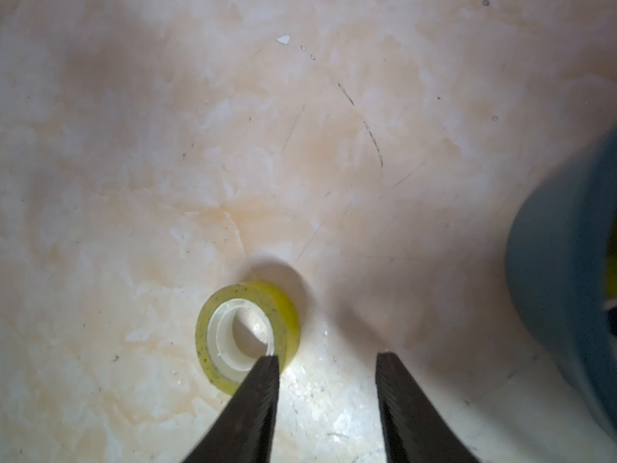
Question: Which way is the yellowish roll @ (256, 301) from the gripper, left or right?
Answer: With respect to the fingers, the yellowish roll @ (256, 301) is located on the left.

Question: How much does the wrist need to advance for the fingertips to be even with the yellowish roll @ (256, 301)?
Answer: The approach depth from the fingertips to the yellowish roll @ (256, 301) is about 3.1 centimeters.

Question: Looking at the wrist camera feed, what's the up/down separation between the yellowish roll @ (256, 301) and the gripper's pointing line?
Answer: In the end effector frame, the vertical misalignment between the approach axis and the yellowish roll @ (256, 301) is 0.6 centimeters up.

